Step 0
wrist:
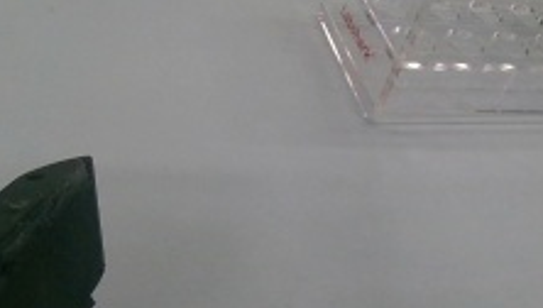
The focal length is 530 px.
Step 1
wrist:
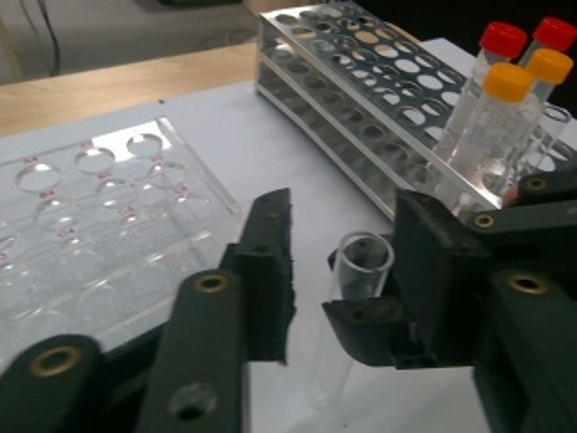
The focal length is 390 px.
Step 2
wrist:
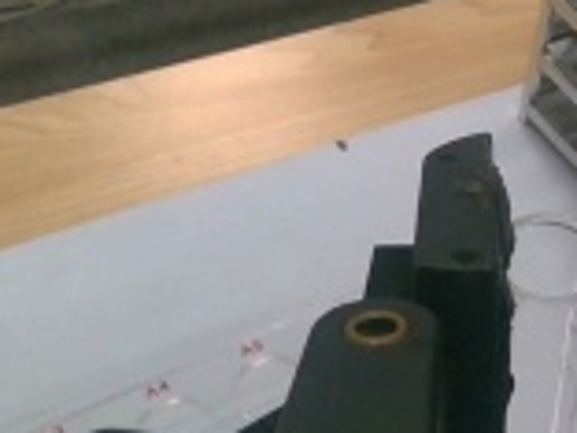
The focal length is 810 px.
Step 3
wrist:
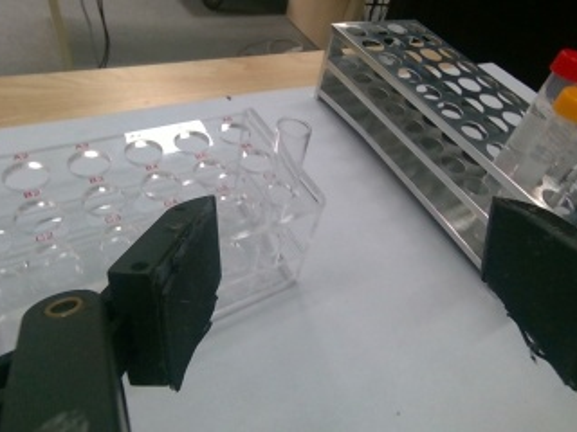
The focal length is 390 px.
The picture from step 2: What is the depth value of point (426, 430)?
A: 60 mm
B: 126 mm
A
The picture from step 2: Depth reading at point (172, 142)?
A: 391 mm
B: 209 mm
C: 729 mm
A
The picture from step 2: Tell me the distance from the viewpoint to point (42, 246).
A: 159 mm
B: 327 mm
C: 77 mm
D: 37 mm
B
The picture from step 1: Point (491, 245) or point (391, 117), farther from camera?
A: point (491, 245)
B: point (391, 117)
B
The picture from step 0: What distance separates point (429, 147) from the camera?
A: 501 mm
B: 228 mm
B
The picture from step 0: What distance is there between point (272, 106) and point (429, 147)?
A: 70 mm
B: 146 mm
A
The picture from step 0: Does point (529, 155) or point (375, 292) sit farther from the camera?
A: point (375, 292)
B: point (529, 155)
B
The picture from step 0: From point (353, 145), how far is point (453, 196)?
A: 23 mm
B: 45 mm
B
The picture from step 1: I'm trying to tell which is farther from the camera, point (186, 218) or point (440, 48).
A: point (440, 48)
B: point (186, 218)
A
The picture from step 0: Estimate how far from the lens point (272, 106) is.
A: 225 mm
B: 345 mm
A
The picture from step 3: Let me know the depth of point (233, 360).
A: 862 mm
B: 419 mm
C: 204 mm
C
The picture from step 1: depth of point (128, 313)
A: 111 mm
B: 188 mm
B
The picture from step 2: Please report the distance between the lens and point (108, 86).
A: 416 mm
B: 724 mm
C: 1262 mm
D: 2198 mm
A
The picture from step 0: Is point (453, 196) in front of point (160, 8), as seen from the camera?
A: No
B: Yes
B
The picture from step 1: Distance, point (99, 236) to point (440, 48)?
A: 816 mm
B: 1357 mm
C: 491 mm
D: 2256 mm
C
